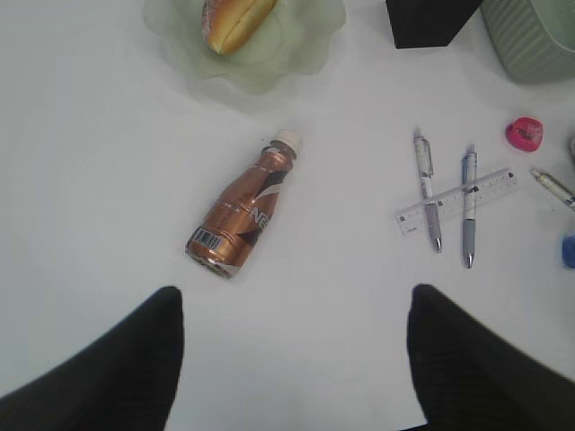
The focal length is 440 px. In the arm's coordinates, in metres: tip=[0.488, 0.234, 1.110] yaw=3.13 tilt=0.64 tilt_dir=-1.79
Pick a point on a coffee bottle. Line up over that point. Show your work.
Coffee bottle: pixel (244, 216)
Spot straight below the gripper: (239, 318)
Gap right in the image ≈ -0.001 m
Gap up in the image ≈ 0.093 m
Image right, in the arm's axes = (cos(yaw), sin(yaw)) = (cos(3.13), sin(3.13)) = (-1.000, 0.012)
Image up, in the arm's axes = (-sin(yaw), cos(yaw)) = (-0.012, -1.000)
Move = gap right * image right + gap up * image up = -0.001 * (-1.000, 0.012) + 0.093 * (-0.012, -1.000) = (0.000, -0.093) m
Target = tip + move = (0.488, 0.234) + (0.000, -0.093) = (0.488, 0.141) m
Distance to move = sqrt(0.000^2 + (-0.093)^2) = 0.093 m
Lined up before moving (within 0.02 m)? 0.093 >= 0.02, so no
